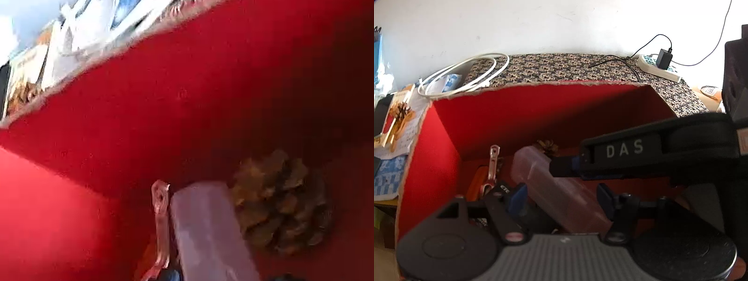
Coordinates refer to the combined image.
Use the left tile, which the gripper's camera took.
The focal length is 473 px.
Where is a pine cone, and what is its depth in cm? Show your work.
Pixel: (281, 208)
Opposite edges: (267, 156), (296, 253)
Span in the image = sqrt((296 - 267)^2 + (253 - 156)^2) = 101 px
Physical span: about 4.8 cm
Distance from the camera = focal length * physical span / span in the image = 473 * 4.8 / 101 = 22.5 cm
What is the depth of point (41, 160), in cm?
25.8
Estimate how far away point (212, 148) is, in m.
0.235
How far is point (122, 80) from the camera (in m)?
0.193
